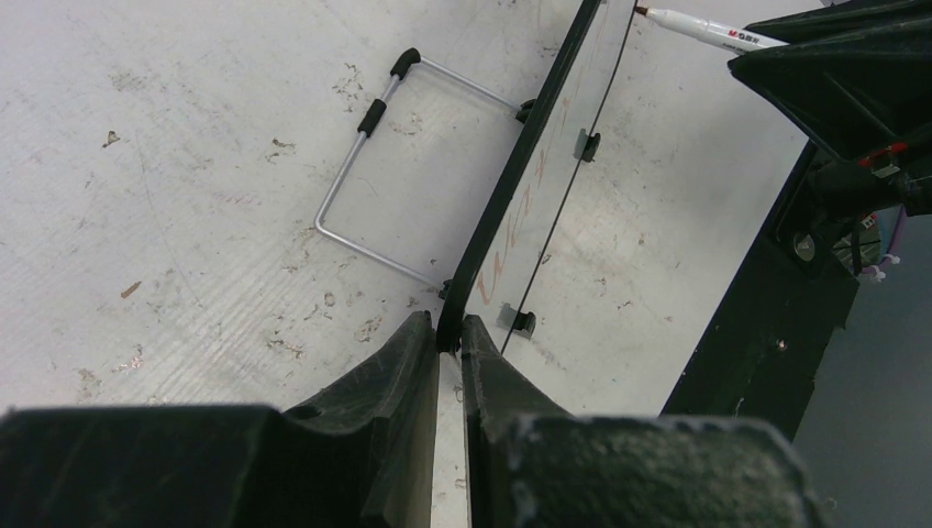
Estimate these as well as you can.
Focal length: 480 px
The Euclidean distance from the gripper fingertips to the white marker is 20 centimetres.
